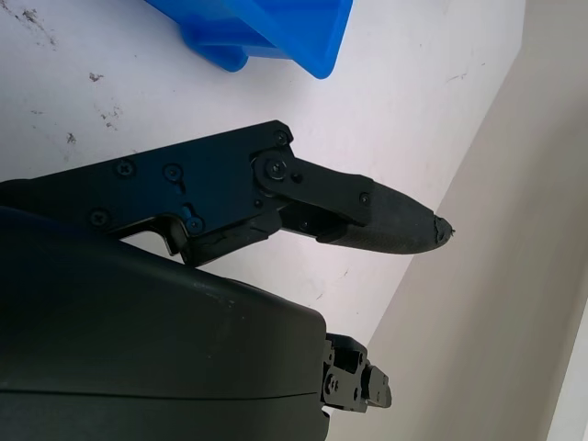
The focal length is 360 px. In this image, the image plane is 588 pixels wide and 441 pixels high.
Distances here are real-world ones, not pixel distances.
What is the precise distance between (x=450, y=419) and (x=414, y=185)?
0.327 m

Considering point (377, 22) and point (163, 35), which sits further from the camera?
point (377, 22)

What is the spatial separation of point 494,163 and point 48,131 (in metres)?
0.637

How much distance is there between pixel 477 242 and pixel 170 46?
53.5 centimetres

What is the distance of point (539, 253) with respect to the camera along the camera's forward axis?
1.778ft

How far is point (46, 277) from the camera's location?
4.9 centimetres

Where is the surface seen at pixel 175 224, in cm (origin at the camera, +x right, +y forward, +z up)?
(-2.6, 7.5, -0.1)

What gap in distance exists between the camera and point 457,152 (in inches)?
23.40

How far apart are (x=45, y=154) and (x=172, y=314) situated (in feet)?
0.461

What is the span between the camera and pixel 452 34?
1.477 ft

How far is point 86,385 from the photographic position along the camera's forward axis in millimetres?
51

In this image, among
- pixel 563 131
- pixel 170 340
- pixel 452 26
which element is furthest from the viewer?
pixel 563 131

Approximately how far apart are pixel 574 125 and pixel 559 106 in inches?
1.77

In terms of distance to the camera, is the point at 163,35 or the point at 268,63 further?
the point at 268,63

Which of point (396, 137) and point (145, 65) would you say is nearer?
point (145, 65)

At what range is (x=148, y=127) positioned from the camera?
189 millimetres

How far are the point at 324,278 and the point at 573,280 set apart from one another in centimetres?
38.9

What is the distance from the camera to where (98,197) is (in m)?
0.066

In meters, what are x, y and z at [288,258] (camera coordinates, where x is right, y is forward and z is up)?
(-0.012, 0.327, -0.033)

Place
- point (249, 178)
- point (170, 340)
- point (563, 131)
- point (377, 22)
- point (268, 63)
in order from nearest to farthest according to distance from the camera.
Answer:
point (170, 340), point (249, 178), point (268, 63), point (377, 22), point (563, 131)

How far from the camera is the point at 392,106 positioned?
0.387 m

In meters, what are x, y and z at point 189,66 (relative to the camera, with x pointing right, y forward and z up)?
(-0.061, 0.196, 0.085)

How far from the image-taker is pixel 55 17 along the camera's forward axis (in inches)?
5.78
